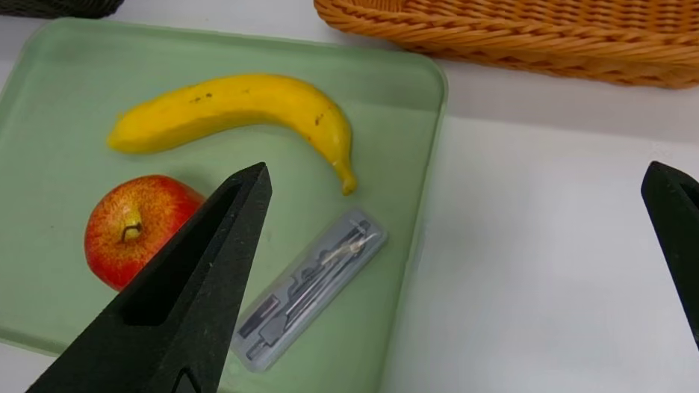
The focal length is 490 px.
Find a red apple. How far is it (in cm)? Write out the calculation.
Pixel: (145, 209)
Endpoints: (90, 268), (172, 179)
Span in pixels = sqrt((172 - 90)^2 + (268 - 179)^2) = 121 px
Physical span: about 7.0 cm
Depth = focal length * physical span / span in pixels = 490 * 7.0 / 121 = 28.3 cm
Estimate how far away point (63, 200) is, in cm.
38.6
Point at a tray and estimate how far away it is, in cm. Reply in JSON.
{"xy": [19, 294], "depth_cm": 36.6}
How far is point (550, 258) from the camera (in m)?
0.32
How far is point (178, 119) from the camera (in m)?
0.35
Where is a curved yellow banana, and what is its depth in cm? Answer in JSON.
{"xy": [218, 104], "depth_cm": 34.9}
